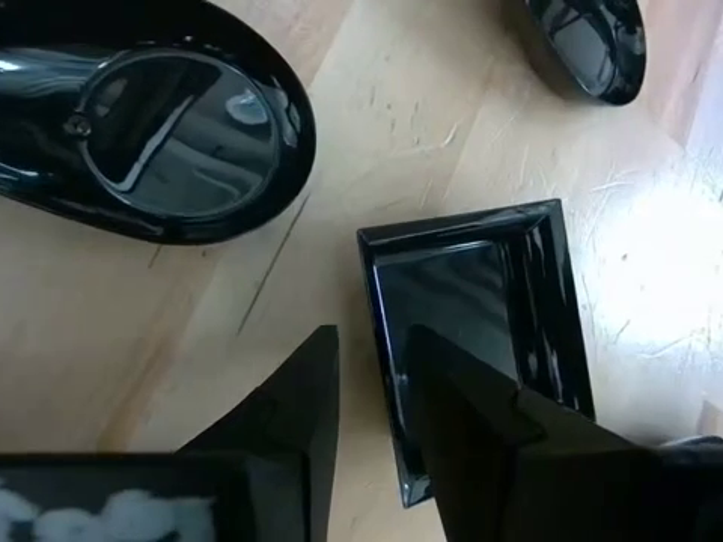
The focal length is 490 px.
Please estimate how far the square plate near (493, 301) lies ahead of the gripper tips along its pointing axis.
~0.028 m.

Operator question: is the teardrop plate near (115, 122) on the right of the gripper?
No.

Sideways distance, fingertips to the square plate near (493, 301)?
Right 0.032 m.

